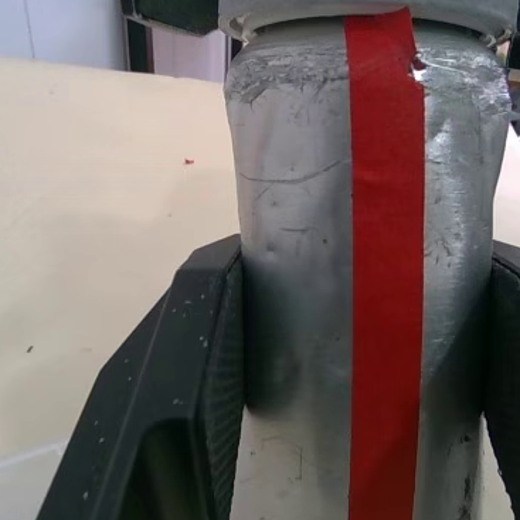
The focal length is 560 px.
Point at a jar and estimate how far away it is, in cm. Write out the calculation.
Pixel: (289, 230)
Endpoints: (241, 245), (492, 245)
Apparent size = 492 − 241 = 251 px
Real size ≈ 3.7 cm
Distance = focal length × real size ÷ apparent size = 560 × 3.7 ÷ 251 = 8.3 cm
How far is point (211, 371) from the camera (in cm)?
6.4
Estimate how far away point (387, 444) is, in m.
0.076
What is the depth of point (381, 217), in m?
0.073
